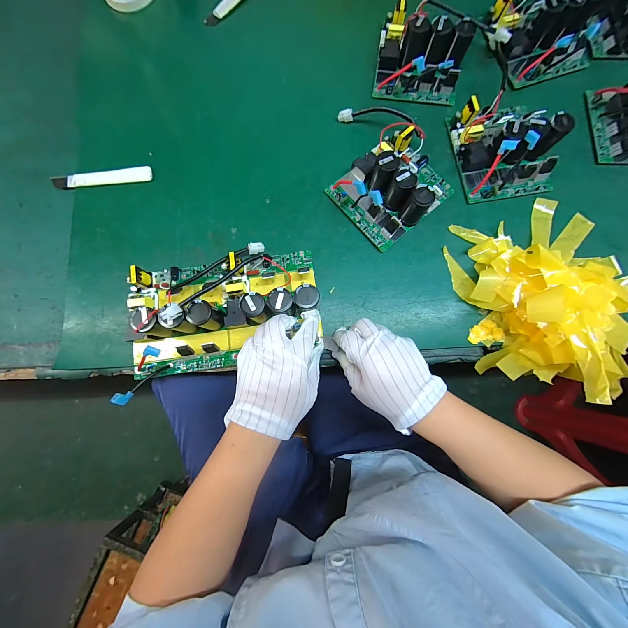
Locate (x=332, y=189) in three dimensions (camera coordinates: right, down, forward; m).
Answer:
(0.026, -0.176, 0.376)

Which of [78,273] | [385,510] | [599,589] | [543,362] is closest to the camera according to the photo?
[599,589]

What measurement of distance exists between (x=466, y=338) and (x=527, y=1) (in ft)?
1.662

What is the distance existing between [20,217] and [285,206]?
1.244 feet

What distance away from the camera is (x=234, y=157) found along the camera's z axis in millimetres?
394

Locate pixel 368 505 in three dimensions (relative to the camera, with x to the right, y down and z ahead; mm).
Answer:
(58, 204, 284)

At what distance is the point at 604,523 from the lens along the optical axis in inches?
8.24

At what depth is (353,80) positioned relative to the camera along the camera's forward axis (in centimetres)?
40.4

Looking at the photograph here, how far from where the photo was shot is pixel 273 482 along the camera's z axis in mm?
399

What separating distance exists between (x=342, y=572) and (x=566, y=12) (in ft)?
2.323

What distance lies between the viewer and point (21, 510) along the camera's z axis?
101.7cm

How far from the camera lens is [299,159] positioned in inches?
15.49

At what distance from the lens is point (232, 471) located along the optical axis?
252 millimetres

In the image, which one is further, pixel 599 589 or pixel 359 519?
pixel 359 519

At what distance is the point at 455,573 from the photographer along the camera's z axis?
0.658 feet

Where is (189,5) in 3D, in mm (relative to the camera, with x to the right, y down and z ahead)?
(-201, -499, 432)

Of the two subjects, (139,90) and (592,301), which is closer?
(592,301)

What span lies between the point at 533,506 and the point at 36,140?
75.8 centimetres

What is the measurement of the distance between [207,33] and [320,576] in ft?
2.338

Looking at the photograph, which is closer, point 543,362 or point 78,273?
point 543,362

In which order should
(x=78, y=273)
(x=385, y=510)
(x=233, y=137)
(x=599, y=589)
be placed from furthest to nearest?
(x=233, y=137) > (x=78, y=273) > (x=385, y=510) > (x=599, y=589)

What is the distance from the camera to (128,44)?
42.2 centimetres

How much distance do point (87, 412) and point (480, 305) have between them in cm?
133.8
